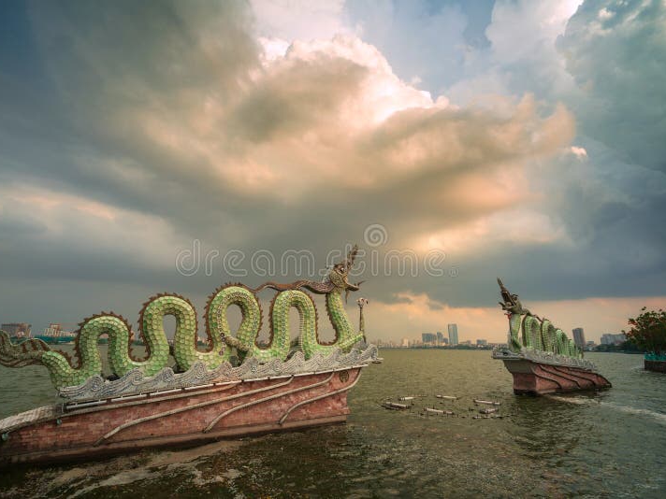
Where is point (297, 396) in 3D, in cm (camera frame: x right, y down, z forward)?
(-179, 739, 1629)

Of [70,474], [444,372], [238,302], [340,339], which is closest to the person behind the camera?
[70,474]

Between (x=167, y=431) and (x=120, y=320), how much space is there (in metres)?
4.81

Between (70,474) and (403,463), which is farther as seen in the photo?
(403,463)

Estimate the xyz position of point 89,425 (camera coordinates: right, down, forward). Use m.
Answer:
(-8.83, 6.45, 11.51)

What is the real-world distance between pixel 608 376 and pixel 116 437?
231 feet

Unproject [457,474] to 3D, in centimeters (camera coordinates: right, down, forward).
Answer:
(470, 865, 1285)

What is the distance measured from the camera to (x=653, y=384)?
4425 cm

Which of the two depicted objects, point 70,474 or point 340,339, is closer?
point 70,474

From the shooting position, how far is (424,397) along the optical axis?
2959 centimetres

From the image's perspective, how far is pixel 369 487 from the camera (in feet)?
37.1

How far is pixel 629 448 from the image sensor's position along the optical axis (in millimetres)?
17455

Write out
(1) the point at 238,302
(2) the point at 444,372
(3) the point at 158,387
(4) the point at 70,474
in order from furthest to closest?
1. (2) the point at 444,372
2. (1) the point at 238,302
3. (3) the point at 158,387
4. (4) the point at 70,474

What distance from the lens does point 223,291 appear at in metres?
15.4

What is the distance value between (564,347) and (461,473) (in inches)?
1166

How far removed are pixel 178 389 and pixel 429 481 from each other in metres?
10.1

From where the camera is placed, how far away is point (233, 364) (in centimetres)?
1715

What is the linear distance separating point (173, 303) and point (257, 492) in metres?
7.87

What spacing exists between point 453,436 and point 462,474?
5.09 meters

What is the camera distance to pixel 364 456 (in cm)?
1402

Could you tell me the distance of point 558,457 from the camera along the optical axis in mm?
15463

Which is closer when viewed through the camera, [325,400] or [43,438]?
[43,438]

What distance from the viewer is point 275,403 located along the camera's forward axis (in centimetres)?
1554
